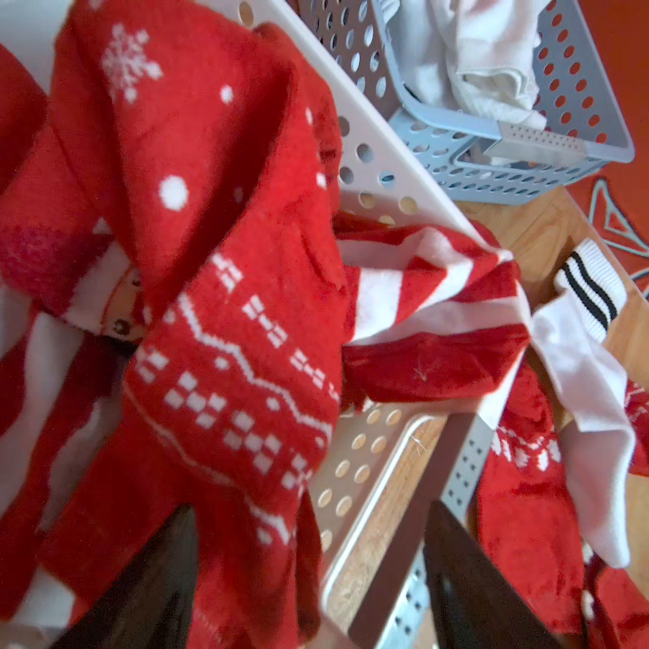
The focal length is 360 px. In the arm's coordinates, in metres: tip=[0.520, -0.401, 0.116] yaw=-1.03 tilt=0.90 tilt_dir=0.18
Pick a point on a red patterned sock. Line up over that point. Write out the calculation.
Red patterned sock: at (233, 337)
Where the gripper would land: (308, 519)
Gap right in the image ≈ -0.027 m
Gap up in the image ≈ 0.039 m
Image right, in the arm's axes = (cos(yaw), sin(yaw)) = (cos(-1.03), sin(-1.03)) = (0.515, -0.857)
Image up, in the arm's axes = (-sin(yaw), cos(yaw)) = (0.857, 0.515)
Move = gap right · image right + gap up · image up = -0.027 · (0.515, -0.857) + 0.039 · (0.857, 0.515) = (0.020, 0.043) m
Target = tip + move = (0.520, -0.401) + (0.020, 0.043) = (0.540, -0.358) m
Distance to move = √(0.020² + 0.043²) = 0.047 m
Lined up already (within 0.02 m)? 0.047 ≥ 0.02, so no
